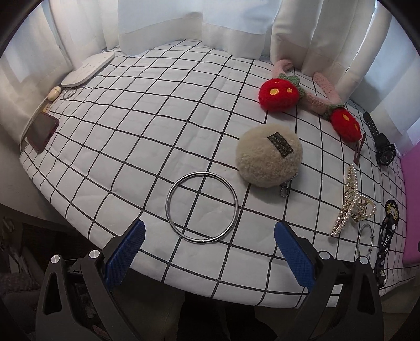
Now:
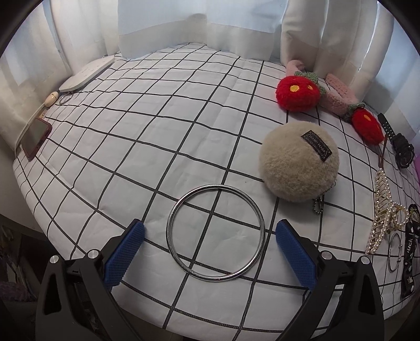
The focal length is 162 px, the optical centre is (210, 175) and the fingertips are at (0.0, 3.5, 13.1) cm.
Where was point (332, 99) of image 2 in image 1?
[311, 100]
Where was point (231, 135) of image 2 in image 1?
[216, 132]
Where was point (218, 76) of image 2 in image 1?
[210, 77]
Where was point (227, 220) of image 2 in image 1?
[210, 198]
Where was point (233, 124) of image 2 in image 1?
[219, 123]
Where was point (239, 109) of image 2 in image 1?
[224, 109]
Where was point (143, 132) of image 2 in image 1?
[146, 129]
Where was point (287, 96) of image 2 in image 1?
[266, 99]
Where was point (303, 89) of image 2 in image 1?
[281, 92]
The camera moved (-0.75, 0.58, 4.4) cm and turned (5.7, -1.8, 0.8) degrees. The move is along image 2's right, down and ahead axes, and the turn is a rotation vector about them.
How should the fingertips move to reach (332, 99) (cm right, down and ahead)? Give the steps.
Same point in image 1: (311, 100)
Lens distortion: too large to triangulate
Depth by eye: about 16.1 cm
Right of the camera: about 17.3 cm
Down from the camera: about -10.8 cm
From the fingertips = (right, down, depth) - fingertips = (17.3, -10.8, 16.1) - (0.0, 3.5, 13.1) = (17.3, -14.3, 3.0) cm
Would closing now pinch that exact spot? no
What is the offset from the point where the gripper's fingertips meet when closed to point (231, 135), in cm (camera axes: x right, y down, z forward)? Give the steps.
Same point in image 1: (216, 132)
Lens distortion: small
Corrected for the turn = (216, 132) rotated by (-5.7, 1.8, -0.8) degrees = (220, 149)
Disparity in y = 149 - 135 = 14 px
Pixels from centre = 149 - 175 = -26 px
Depth = (focal length * move down - pixels from centre * move ahead) / disparity = (162 * 0.58 - (-26) * 4.4) / 14 = (93.96 - (-114.4)) / 14 = 208.36 / 14 = 14.9 cm
Right of the camera = (x - centre x) * depth / focal length = (231 - 210) * 14.9 / 162 = 1.9 cm
Down from the camera = (y - centre y) * depth / focal length = (135 - 175) * 14.9 / 162 = -3.7 cm
From the fingertips = (right, down, depth) - fingertips = (1.9, -3.7, 14.9) - (0.0, 3.5, 13.1) = (1.9, -7.2, 1.8) cm
Would closing now pinch that exact spot? no
